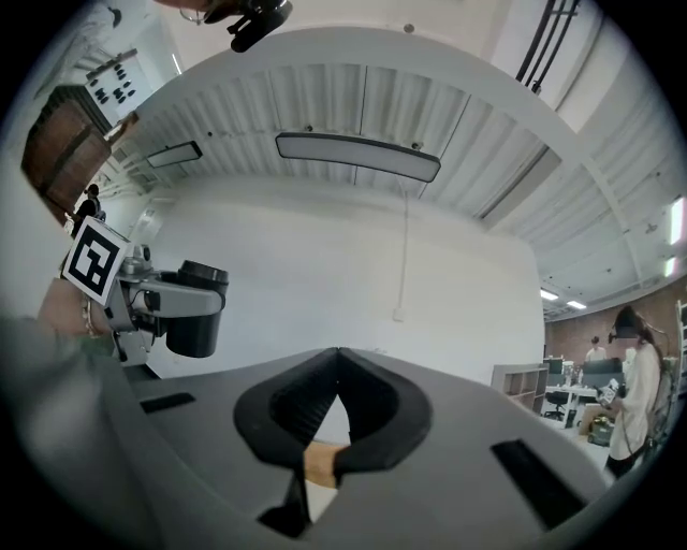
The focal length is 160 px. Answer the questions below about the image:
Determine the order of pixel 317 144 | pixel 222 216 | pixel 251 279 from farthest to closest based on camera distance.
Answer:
pixel 222 216 > pixel 251 279 > pixel 317 144

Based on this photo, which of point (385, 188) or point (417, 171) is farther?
point (385, 188)

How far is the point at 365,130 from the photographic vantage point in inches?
42.75

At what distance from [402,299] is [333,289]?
1.772 ft

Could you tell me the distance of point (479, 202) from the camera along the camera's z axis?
1375mm

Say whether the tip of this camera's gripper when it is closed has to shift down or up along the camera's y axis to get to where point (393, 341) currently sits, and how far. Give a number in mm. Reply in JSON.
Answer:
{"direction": "down", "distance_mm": 458}

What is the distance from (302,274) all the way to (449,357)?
4.420 feet

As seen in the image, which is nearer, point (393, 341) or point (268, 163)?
point (393, 341)

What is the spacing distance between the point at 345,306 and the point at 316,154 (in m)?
1.138

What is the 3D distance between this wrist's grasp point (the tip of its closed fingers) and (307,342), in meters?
1.103

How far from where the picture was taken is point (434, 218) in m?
1.510

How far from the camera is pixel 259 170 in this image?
1632 millimetres

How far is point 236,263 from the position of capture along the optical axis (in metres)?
1.264

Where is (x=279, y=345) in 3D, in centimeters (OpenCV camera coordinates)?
(-45.2, 53.2, 106.5)

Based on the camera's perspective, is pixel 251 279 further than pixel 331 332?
Yes

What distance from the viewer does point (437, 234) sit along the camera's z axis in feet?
4.732

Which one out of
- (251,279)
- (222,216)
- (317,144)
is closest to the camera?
(317,144)

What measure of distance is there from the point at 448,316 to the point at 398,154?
1.272m

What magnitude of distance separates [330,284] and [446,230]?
1.280m

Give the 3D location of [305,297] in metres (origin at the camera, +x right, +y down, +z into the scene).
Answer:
(-0.280, 0.194, 1.194)

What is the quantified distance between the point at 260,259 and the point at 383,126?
149.3 cm

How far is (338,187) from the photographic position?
62.71 inches

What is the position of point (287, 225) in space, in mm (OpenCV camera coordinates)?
(-505, -421, 1408)

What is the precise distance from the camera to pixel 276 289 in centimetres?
120.5

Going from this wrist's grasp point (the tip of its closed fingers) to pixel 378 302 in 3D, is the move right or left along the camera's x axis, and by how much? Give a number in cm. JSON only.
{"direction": "right", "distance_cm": 27.8}

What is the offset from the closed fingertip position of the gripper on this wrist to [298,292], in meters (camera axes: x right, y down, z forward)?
(-0.325, 0.110, 1.098)

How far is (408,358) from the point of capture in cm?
106.4
